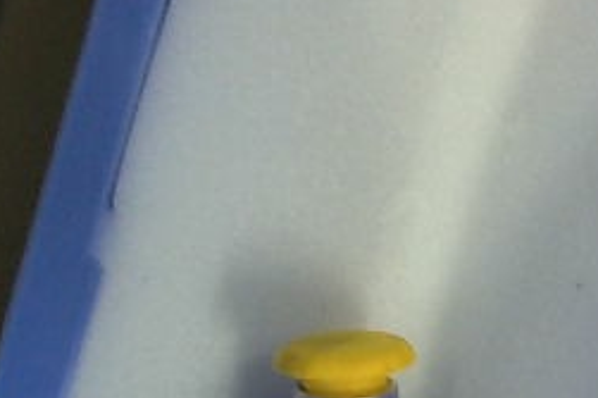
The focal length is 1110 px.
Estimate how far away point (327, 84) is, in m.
0.315
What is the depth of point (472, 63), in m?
0.320
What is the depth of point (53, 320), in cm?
20.3
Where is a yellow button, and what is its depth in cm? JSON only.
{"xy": [334, 363], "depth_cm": 29.2}
